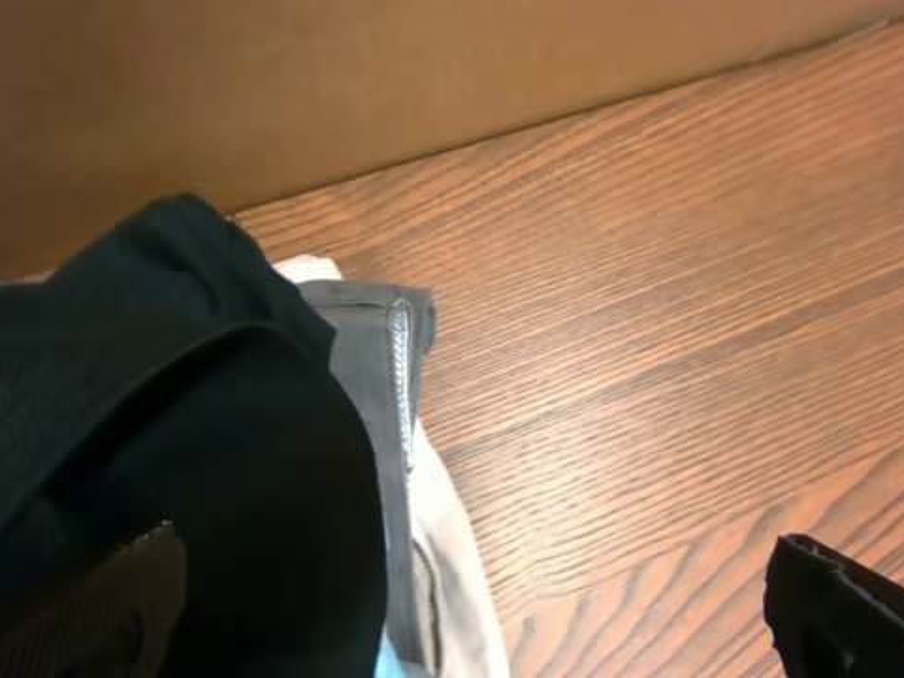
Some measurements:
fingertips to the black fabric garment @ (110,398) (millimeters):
68 to the left, 13 up and 26 forward
